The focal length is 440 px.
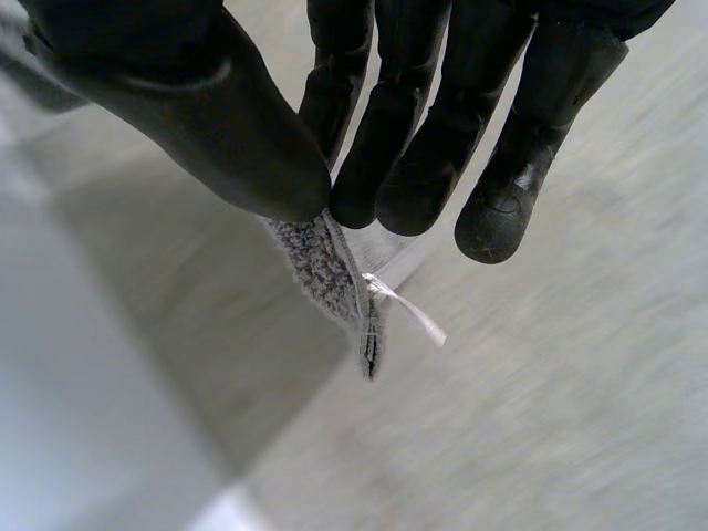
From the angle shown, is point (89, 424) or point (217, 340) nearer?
point (89, 424)

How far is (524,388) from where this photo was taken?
1.607ft

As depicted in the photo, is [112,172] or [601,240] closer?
[601,240]

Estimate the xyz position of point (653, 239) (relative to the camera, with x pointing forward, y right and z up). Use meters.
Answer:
(0.476, 0.334, 0.025)

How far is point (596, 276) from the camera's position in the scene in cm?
48.5

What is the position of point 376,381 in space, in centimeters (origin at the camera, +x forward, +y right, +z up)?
(52.6, 3.2, -14.4)

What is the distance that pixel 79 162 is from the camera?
65.7 cm

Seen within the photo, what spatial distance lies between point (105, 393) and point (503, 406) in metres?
0.45

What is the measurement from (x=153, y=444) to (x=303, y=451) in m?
0.17

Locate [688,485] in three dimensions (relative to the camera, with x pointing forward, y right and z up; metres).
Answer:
(0.446, 0.349, -0.230)

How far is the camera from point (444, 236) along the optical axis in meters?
0.53

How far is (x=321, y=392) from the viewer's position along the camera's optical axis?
0.54 meters

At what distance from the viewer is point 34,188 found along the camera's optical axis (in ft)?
2.12

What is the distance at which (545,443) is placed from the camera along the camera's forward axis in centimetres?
47.9

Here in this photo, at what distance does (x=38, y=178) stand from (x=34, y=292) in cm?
26.4

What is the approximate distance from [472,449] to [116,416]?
39.8 cm

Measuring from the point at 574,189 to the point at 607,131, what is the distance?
78 mm

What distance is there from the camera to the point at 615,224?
1.595 feet

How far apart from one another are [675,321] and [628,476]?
0.17 m

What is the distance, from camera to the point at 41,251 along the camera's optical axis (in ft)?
1.83
